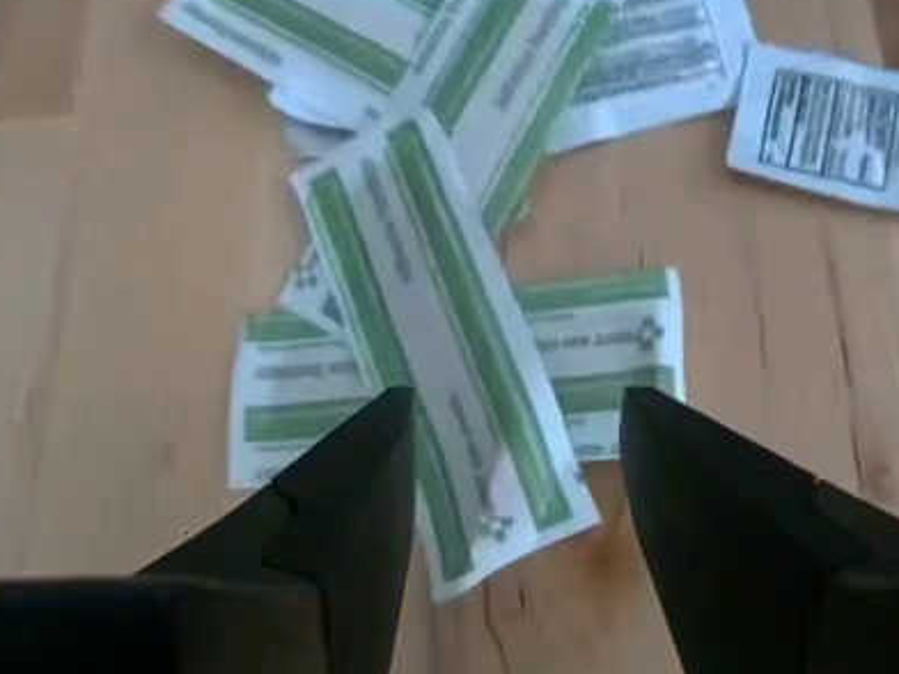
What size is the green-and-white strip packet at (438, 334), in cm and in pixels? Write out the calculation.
Real span ≈ 8.9 cm
Endpoints: (368, 134), (517, 558)
Span in pixels = √((517 − 368)² + (558 − 134)²) = 449 px
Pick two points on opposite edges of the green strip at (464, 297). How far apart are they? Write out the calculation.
Real span ≈ 8.4 cm
Endpoints: (395, 131), (559, 522)
Span in pixels = √((559 − 395)² + (522 − 131)²) = 424 px
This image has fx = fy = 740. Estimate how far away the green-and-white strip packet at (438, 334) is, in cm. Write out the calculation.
Depth = focal length × real span ÷ span in pixels = 740 × 8.9 ÷ 449 = 14.7 cm
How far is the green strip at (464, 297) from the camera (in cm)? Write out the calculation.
Depth = focal length × real span ÷ span in pixels = 740 × 8.4 ÷ 424 = 14.7 cm
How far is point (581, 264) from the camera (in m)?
0.146
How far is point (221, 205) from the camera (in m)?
0.162
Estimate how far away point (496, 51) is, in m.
0.157
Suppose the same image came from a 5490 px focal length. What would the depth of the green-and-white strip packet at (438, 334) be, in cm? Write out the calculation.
Depth = focal length × real span ÷ span in pixels = 5490 × 8.9 ÷ 449 = 108.8 cm
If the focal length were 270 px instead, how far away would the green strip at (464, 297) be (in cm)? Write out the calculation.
Depth = focal length × real span ÷ span in pixels = 270 × 8.4 ÷ 424 = 5.3 cm
